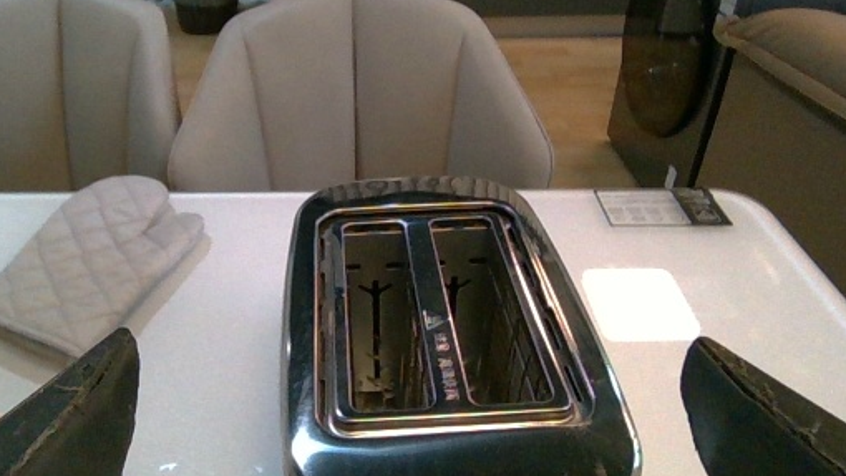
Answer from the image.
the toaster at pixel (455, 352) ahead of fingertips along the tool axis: 16 cm
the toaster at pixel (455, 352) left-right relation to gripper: Right
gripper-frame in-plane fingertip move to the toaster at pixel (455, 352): Right by 4 cm, down by 15 cm
